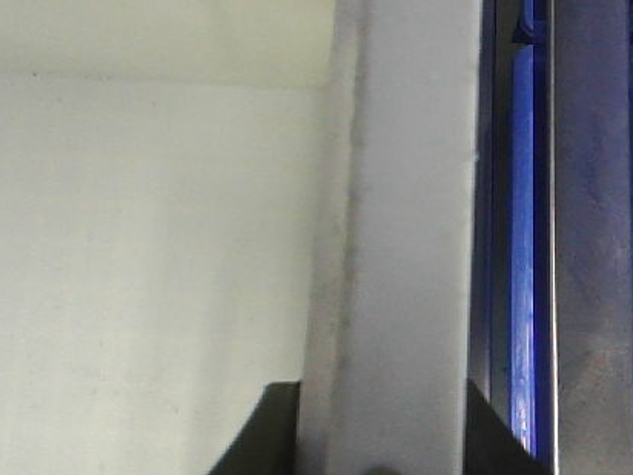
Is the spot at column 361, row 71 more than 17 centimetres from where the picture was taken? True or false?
False
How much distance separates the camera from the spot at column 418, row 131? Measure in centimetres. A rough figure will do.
~9 centimetres
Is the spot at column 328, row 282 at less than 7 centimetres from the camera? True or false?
False
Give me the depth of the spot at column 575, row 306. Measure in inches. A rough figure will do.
~12 inches
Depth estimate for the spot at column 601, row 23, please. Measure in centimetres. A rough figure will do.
~35 centimetres
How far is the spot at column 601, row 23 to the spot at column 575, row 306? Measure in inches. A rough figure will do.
~5 inches
